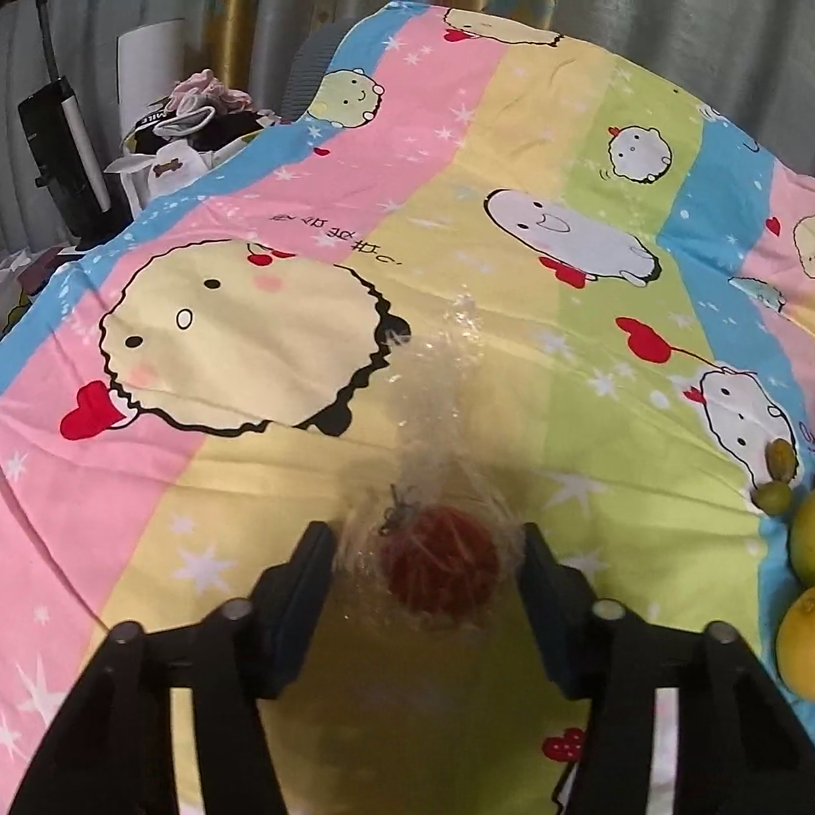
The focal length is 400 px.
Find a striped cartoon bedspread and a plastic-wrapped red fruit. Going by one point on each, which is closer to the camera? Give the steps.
Striped cartoon bedspread: pixel (185, 401), depth: about 13.7 cm
Plastic-wrapped red fruit: pixel (441, 556), depth: about 10.4 cm
Comparison: 10.4 < 13.7
Closer to the camera: plastic-wrapped red fruit
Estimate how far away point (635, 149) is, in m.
0.324
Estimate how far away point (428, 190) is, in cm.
29.6
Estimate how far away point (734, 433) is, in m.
0.186
